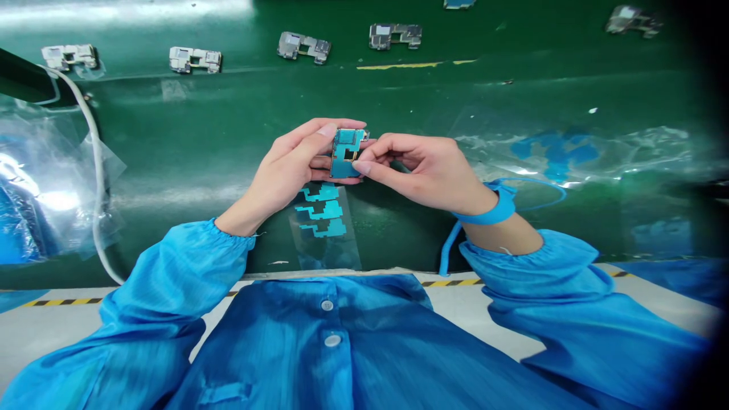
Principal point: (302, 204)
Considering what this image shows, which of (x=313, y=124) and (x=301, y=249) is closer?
(x=313, y=124)

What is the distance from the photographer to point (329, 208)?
0.852 feet

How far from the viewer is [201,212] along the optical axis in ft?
0.857

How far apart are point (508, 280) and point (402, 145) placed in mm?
261

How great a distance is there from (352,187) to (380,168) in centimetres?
7.8

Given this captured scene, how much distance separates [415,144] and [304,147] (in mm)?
101

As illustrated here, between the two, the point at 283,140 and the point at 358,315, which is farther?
the point at 358,315

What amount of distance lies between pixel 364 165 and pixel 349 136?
4.2cm

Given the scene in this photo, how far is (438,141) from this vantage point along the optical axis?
152 mm

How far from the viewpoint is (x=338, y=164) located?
7.81 inches

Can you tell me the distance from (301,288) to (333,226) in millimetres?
195

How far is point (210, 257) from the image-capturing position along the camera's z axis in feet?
0.611

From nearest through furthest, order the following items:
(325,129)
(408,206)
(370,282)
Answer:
(325,129) → (408,206) → (370,282)

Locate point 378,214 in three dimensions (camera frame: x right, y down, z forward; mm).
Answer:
(112, 20, 261)

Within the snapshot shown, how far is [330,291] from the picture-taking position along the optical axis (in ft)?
1.061

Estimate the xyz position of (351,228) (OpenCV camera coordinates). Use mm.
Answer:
(72, 48, 264)

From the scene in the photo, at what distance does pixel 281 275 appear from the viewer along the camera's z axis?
27.3 cm

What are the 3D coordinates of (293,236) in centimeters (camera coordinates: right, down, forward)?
(-1.3, 6.4, 26.6)

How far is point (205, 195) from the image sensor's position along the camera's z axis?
0.259 meters

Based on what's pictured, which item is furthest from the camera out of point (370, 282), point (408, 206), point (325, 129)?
point (370, 282)

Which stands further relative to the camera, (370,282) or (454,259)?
(370,282)

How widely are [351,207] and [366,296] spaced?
0.687 ft

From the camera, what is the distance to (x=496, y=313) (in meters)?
0.263
